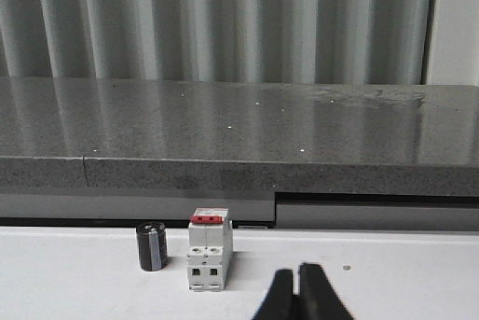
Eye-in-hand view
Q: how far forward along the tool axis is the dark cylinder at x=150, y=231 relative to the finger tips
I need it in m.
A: 0.327 m.
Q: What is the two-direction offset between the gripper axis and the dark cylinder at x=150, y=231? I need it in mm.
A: 155 mm left, then 150 mm down.
